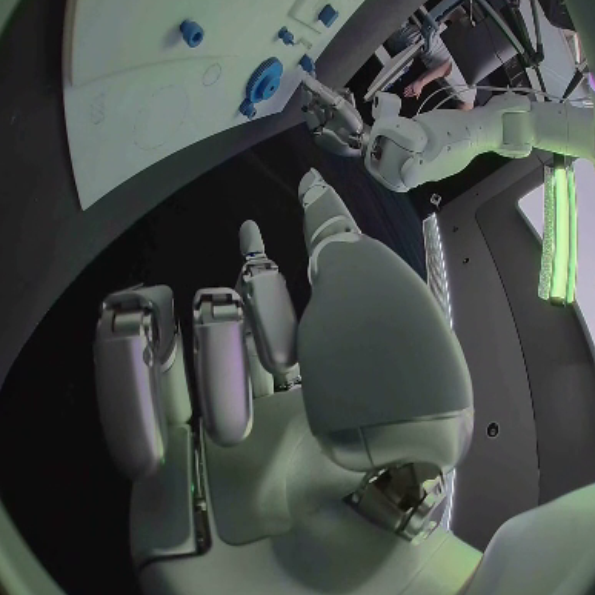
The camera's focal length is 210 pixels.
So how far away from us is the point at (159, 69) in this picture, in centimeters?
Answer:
9.7
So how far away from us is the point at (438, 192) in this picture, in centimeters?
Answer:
218.6
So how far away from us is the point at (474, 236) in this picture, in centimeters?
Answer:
152.5
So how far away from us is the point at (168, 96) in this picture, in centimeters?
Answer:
12.7
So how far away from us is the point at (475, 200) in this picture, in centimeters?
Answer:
172.1
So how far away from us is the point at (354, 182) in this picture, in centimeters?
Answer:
154.6
